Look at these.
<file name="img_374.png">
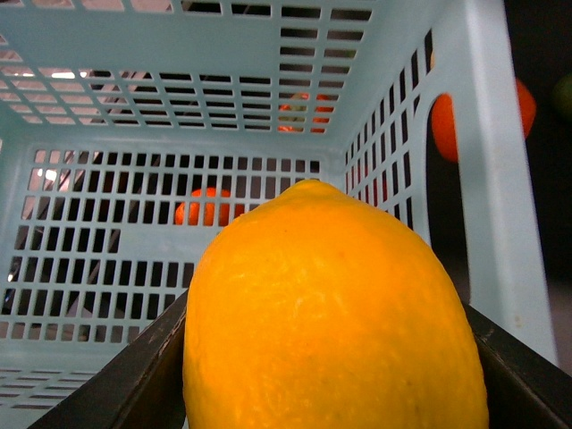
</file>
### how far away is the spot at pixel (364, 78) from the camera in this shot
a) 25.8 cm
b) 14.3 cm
a)

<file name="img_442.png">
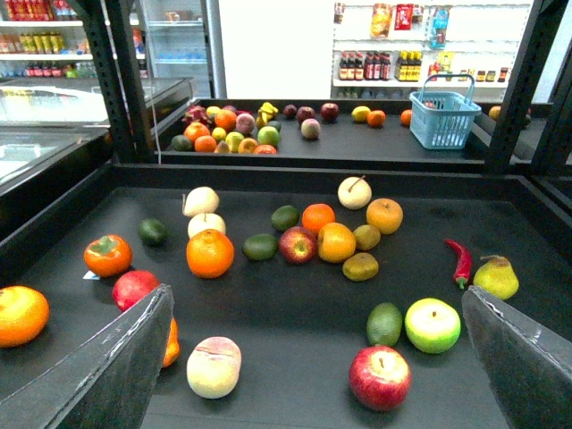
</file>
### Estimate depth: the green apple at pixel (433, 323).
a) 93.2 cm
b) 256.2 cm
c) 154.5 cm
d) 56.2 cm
d)

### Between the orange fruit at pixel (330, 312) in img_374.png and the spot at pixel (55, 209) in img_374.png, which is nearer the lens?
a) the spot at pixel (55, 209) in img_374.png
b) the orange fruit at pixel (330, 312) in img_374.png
b)

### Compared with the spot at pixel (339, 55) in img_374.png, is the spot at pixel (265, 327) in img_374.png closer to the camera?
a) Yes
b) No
a)

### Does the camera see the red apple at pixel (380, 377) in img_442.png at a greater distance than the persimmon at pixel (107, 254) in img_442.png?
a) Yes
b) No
b)

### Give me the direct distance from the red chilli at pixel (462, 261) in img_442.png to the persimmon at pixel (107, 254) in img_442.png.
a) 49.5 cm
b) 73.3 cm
b)

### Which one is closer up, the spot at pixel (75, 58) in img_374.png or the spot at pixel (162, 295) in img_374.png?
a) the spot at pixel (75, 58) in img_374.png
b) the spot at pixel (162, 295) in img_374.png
a)

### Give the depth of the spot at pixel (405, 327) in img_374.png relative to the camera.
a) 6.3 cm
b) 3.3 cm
a)

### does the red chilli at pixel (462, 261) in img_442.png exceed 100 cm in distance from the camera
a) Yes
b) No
b)

